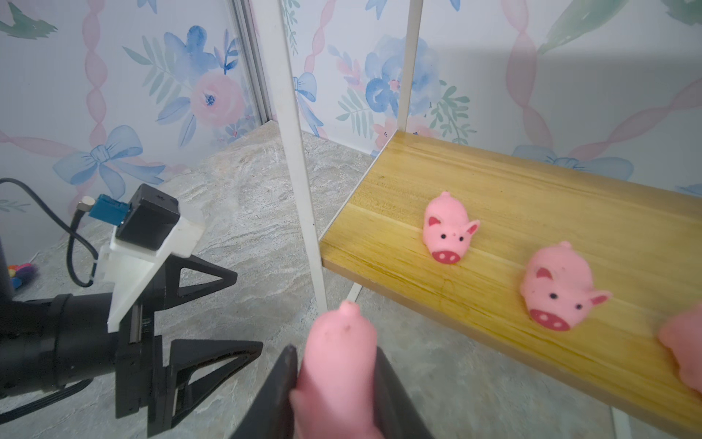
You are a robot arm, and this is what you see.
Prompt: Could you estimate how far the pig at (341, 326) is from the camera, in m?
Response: 0.081 m

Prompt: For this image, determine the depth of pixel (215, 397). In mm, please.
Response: 267 mm

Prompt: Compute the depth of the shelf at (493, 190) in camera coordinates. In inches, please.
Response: 8.8 in

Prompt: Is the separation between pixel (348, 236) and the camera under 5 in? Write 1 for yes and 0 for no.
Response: 0

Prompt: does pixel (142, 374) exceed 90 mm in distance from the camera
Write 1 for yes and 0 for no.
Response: 1

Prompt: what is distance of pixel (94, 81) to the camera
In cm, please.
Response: 43.4 cm

